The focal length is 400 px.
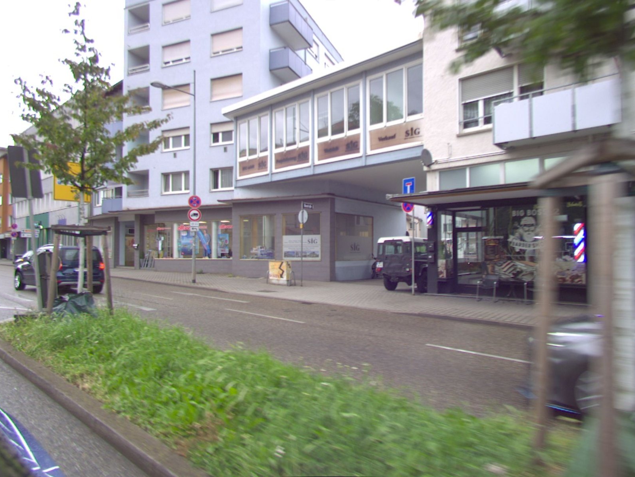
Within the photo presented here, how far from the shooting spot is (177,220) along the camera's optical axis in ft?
84.6

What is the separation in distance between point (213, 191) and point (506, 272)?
18.2m

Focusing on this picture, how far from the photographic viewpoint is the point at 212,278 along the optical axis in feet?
73.1

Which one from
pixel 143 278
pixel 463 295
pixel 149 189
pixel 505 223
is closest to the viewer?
pixel 463 295

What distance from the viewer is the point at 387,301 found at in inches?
501

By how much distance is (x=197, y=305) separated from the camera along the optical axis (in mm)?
11769

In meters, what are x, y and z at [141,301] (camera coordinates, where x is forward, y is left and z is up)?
(12.78, 5.59, -1.93)

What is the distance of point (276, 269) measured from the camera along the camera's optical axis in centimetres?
1790

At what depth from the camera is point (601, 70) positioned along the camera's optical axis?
176cm

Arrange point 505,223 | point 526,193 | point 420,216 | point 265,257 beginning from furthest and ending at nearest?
point 420,216, point 265,257, point 505,223, point 526,193

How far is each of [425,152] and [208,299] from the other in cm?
903

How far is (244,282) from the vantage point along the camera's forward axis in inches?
769

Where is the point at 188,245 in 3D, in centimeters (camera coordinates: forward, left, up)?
(2565, 825, -46)

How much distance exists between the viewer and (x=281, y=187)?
68.4 ft

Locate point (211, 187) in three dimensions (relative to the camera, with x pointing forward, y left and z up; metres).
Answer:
(24.98, 6.61, 3.06)

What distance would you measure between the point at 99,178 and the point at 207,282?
43.1 feet

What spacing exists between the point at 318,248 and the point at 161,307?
9585mm

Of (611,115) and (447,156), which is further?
(447,156)

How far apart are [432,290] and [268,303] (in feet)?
18.3

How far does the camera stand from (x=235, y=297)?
14643mm

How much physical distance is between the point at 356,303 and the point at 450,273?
358 cm

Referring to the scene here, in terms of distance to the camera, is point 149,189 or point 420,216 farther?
point 420,216

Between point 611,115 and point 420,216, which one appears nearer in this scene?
point 611,115
